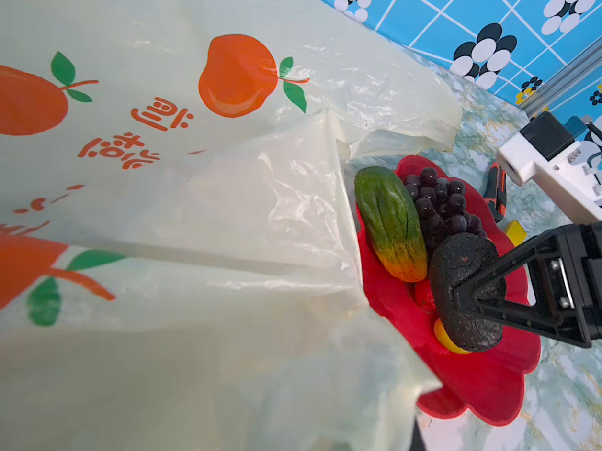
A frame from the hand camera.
Looking at the point at [3, 126] and the point at [458, 176], the camera sits closer to the point at [3, 126].
Looking at the point at [580, 339] and the point at [449, 270], the camera sits closer to the point at [580, 339].
Looking at the point at [506, 417] and the point at [538, 1], the camera sits closer to the point at [506, 417].
The point at [496, 428] appears at a camera distance of 31 centimeters.
